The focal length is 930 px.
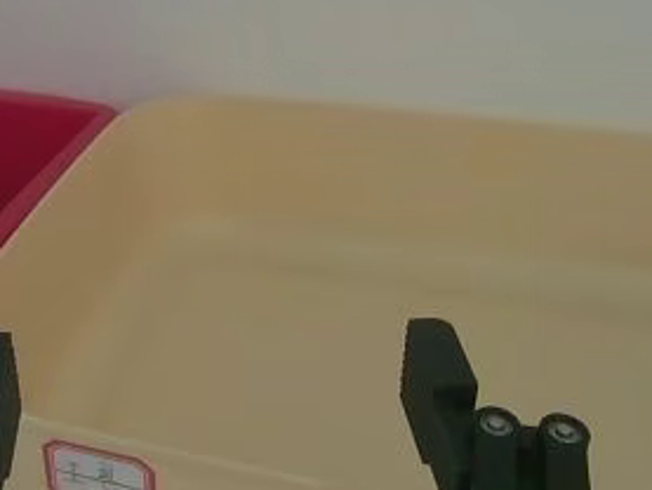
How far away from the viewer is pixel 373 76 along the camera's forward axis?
451 mm

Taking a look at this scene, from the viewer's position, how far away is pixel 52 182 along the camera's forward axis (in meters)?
0.375

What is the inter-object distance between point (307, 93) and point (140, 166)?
0.091 metres

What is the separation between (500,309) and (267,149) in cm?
13.3

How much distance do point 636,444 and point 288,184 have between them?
19.3 cm

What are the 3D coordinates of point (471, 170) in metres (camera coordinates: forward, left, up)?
(0.458, -0.068, 0.036)

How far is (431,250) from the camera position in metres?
0.475

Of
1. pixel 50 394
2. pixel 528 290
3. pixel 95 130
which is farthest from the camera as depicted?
pixel 528 290

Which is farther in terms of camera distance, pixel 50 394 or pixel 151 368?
pixel 151 368

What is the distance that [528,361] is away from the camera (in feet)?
1.377

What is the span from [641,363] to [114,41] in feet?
0.935

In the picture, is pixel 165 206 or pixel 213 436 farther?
pixel 165 206

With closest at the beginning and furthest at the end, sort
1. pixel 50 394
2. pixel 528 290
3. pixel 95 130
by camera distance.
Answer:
pixel 50 394 < pixel 95 130 < pixel 528 290

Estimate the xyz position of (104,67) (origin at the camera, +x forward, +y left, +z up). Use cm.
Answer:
(46.4, 11.4, 9.2)

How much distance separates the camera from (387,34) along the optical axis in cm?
44.0

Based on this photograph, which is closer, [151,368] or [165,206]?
[151,368]

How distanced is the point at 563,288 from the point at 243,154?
0.165 metres

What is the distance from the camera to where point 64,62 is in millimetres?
464

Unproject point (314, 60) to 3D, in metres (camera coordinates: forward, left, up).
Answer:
(0.451, 0.006, 0.090)

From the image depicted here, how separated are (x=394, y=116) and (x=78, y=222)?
0.530 ft

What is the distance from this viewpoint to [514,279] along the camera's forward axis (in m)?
0.467

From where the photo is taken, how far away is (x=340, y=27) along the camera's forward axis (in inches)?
17.37

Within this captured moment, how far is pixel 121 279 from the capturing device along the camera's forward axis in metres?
0.425
